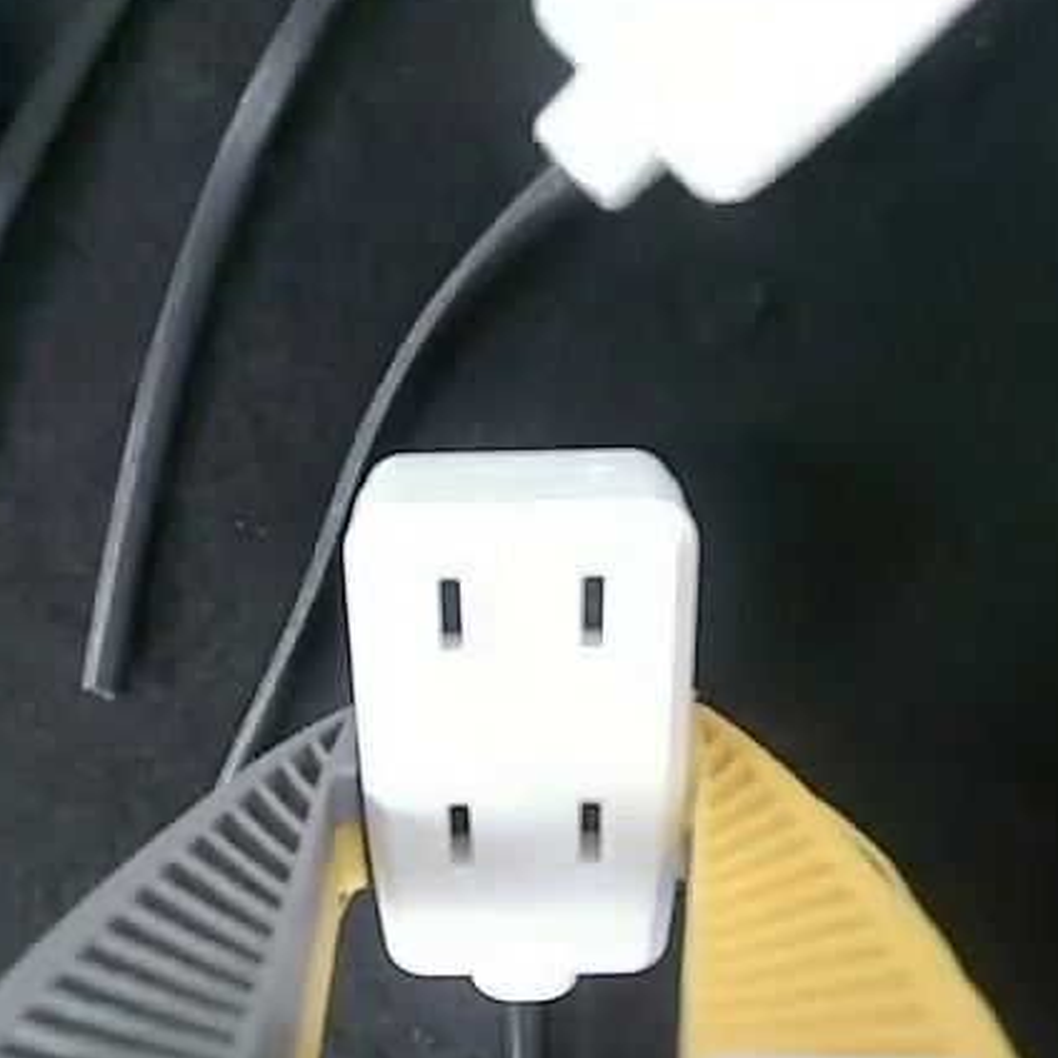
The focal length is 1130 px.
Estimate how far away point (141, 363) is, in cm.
13.7
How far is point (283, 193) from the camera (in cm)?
13.1
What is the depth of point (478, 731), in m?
0.11
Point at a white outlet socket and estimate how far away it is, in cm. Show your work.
Location: (521, 711)
Edges: (520, 451), (520, 1001)
Size in the image = 1001 − 451 = 550 px
Physical size ≈ 5.7 cm
Distance = focal length × physical size ÷ size in the image = 1130 × 5.7 ÷ 550 = 11.7 cm
